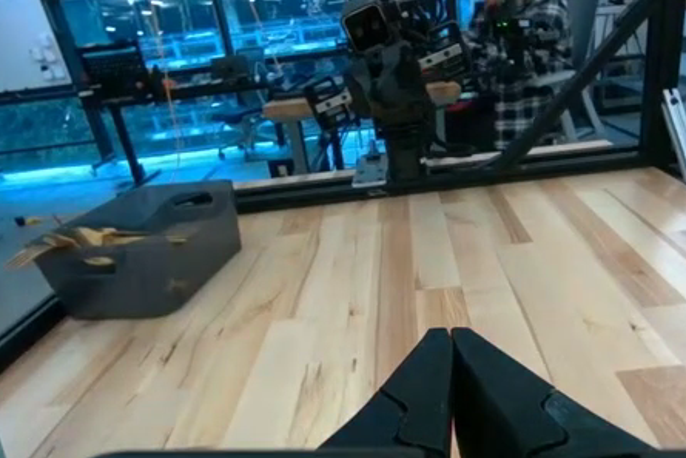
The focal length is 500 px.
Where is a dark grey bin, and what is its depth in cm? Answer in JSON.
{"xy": [136, 289], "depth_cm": 46.6}
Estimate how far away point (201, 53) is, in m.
3.619
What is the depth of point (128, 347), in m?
0.434
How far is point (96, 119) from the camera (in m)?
3.692
